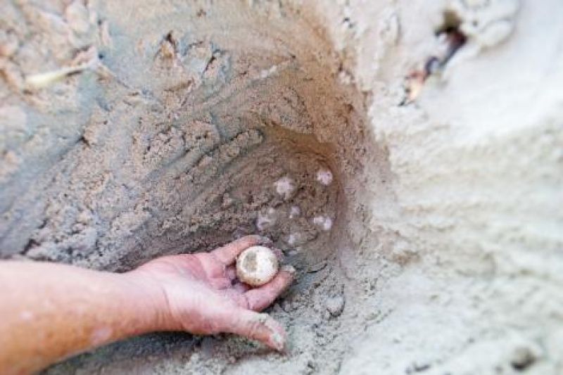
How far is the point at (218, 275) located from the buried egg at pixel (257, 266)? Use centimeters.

4.1

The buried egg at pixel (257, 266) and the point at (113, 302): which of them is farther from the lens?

buried egg at pixel (257, 266)

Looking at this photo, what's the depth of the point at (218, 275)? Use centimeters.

80.0

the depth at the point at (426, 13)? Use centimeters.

67.5

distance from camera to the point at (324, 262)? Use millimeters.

842

